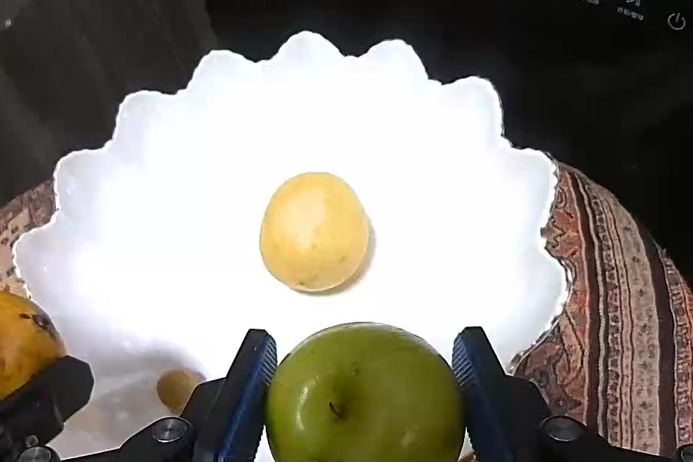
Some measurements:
Input: Can I get the width of the yellow lemon-like fruit near 316,228?
a) 53 mm
b) 74 mm
Output: a
Input: Find the depth of the yellow lemon-like fruit near 316,228.
a) 123 mm
b) 218 mm
Output: b
Input: Distance of the white scalloped bowl near 150,276 from the lens?
a) 870 mm
b) 391 mm
c) 583 mm
d) 262 mm
Output: d
Input: Checking: how far is the green apple near 363,418 from my camera right now?
a) 86 mm
b) 188 mm
c) 894 mm
d) 410 mm
Output: a
Input: Please compute the straight-line distance between the green apple near 363,418 and the yellow lemon-like fruit near 316,228.
a) 39 mm
b) 73 mm
c) 138 mm
d) 21 mm
Output: c
